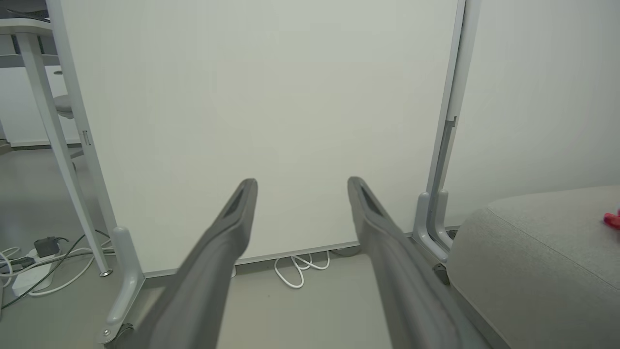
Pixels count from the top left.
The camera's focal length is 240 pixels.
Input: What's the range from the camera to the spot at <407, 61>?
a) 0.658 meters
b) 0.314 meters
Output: a
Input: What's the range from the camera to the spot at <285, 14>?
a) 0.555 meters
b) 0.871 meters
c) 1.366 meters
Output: a
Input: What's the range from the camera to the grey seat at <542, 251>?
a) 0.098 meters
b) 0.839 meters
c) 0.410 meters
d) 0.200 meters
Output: c
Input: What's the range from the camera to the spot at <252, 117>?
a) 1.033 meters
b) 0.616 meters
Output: b
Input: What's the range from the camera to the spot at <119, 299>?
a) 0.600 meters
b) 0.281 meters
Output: a
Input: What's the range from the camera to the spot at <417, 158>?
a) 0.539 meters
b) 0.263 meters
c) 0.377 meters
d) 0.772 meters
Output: d
